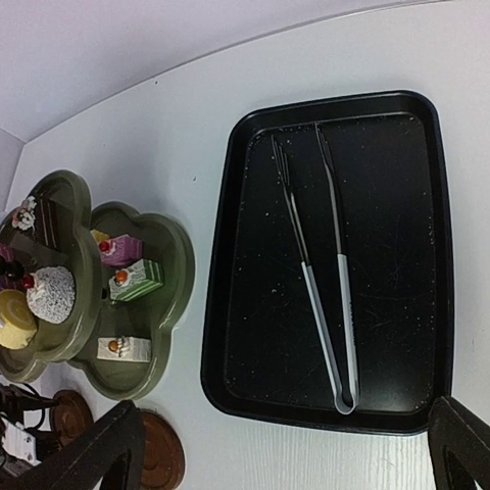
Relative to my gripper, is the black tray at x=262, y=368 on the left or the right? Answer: left
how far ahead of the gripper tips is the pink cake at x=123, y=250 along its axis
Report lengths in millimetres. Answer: 300mm
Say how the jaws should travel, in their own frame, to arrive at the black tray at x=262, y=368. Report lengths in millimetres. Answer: 24mm left, then 175mm down, then 191mm forward
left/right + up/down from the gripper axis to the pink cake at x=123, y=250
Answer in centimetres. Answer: 20.1cm left, then 9.6cm down
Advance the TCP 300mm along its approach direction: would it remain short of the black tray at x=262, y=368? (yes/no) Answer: no
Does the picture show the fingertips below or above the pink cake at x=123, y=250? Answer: below
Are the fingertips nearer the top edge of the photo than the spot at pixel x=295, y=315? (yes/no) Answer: no
